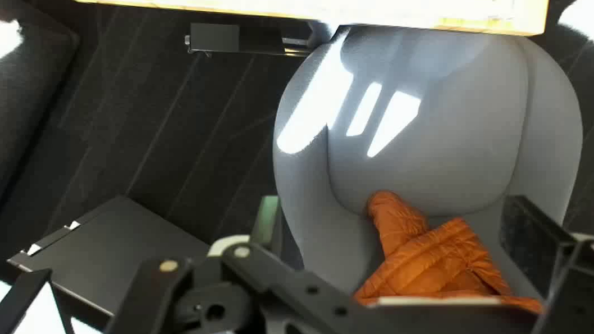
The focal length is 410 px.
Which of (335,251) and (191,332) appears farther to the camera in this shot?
(335,251)

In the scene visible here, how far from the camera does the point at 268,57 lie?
1.262m

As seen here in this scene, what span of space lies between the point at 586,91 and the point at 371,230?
94.1 cm

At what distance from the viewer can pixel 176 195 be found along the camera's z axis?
1.355 metres

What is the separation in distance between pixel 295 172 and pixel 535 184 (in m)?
0.594

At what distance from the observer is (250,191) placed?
1355 mm

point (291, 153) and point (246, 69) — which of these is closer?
point (291, 153)

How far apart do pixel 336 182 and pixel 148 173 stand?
67.1cm

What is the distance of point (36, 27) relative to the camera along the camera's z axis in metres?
1.089

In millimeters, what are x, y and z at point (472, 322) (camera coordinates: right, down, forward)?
(39, 34, 90)

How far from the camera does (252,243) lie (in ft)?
0.410

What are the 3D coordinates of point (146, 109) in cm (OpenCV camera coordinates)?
(-46.6, -18.1, 130.0)

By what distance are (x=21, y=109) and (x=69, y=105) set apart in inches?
5.08

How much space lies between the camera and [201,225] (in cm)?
137.5

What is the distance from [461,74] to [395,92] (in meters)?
0.149

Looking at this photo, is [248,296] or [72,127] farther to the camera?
[72,127]

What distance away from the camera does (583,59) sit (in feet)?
4.275

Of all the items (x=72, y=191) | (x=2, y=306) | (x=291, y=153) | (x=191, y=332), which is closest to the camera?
(x=191, y=332)

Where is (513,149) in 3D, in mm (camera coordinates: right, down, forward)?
(515, -43, 959)

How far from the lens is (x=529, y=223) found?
13.7cm

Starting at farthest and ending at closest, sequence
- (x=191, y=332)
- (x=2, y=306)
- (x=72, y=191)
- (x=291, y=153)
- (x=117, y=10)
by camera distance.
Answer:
1. (x=72, y=191)
2. (x=117, y=10)
3. (x=291, y=153)
4. (x=2, y=306)
5. (x=191, y=332)

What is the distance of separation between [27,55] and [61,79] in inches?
7.23

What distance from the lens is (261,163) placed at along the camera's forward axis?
133.6cm
